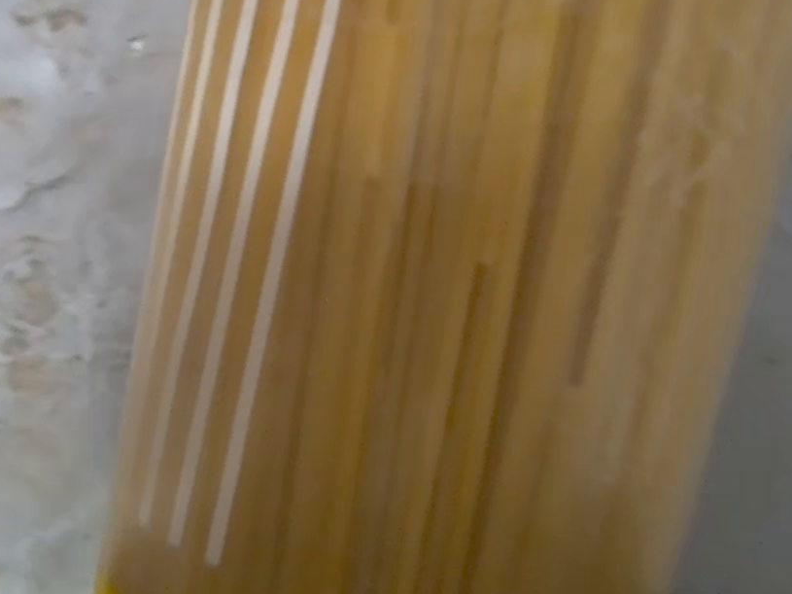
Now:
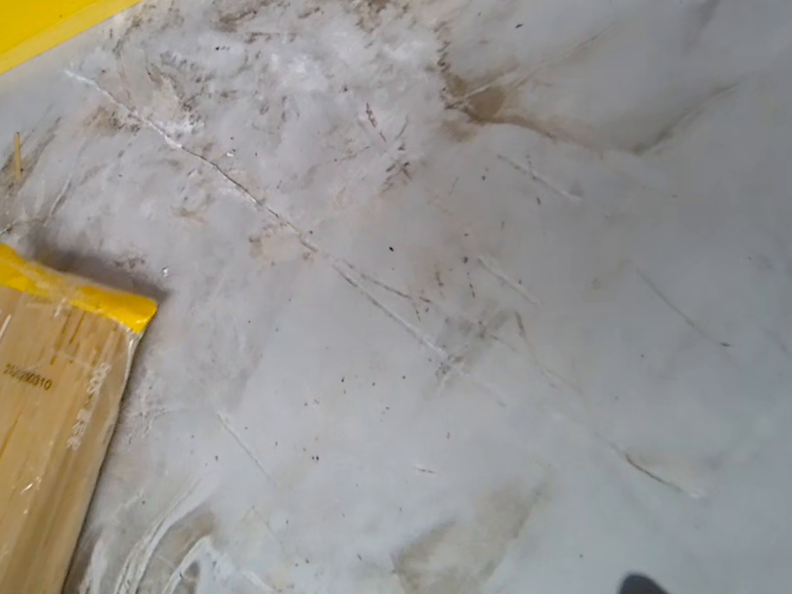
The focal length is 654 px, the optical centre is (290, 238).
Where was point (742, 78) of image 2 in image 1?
out of view
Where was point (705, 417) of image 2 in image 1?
out of view
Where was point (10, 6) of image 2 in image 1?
out of view
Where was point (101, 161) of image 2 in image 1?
out of view
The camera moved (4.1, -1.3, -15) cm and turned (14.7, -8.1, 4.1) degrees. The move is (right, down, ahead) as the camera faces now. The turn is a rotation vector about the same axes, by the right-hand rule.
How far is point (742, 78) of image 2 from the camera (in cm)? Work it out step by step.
Match in image 1: out of view, so can't triangulate
Estimated depth ≈ 19.5 cm
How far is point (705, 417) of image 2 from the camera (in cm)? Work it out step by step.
Match in image 1: out of view, so can't triangulate
Estimated depth ≈ 18.3 cm
